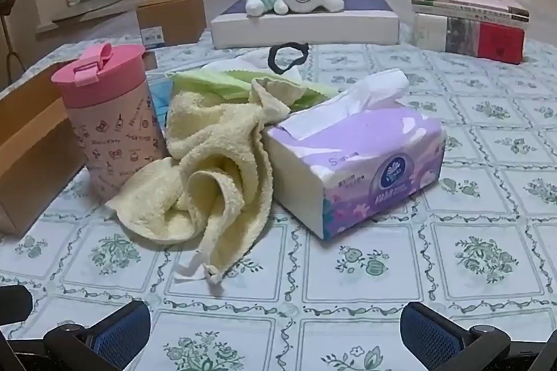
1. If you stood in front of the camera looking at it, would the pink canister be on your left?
no
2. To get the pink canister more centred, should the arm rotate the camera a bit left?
yes
